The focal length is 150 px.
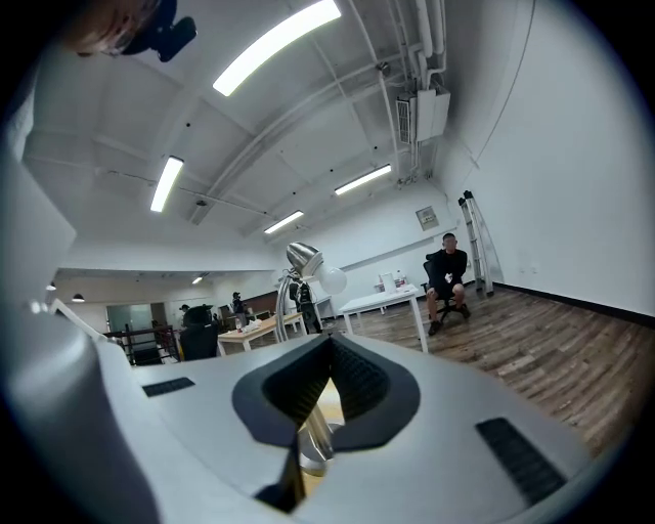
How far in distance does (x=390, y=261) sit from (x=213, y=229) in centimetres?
521.1

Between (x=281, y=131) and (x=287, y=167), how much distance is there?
2.851 ft

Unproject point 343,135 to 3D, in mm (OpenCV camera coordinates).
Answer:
(292, -2286, 2463)

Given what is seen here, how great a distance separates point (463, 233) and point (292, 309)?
5.216 m

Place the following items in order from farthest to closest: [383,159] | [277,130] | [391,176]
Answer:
[391,176] > [383,159] > [277,130]

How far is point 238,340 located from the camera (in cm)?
156.1

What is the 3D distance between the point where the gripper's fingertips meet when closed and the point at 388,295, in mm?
1820

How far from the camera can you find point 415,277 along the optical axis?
12.456ft

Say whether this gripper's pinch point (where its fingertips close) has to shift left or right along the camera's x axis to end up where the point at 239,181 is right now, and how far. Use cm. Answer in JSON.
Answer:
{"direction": "left", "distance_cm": 181.9}

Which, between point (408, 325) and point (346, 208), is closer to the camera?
point (408, 325)

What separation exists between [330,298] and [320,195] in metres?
3.156

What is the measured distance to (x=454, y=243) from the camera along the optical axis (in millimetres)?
1859

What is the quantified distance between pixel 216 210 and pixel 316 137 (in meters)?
3.046

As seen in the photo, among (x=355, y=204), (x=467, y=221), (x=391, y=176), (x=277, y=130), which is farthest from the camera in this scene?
(x=355, y=204)

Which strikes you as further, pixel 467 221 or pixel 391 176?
pixel 391 176

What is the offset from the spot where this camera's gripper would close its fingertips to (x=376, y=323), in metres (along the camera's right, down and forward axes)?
(1.041, 1.387, 2.969)

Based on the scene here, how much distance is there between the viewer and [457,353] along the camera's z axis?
1173mm

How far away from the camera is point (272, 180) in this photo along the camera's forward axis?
3.178 meters

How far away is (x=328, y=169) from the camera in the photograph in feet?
10.702

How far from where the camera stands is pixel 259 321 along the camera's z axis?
2.158 meters

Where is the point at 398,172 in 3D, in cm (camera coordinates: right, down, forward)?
(167.8, -200.5, 321.0)

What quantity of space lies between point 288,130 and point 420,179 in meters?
3.638

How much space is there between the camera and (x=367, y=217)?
4409mm

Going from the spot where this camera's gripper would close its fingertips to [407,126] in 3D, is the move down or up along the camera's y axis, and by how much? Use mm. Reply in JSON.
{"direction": "up", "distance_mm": 2095}

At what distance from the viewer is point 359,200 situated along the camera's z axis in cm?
453.4

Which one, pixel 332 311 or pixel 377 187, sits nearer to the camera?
pixel 377 187

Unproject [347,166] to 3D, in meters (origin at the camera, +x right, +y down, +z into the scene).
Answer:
(0.454, -2.101, 3.266)
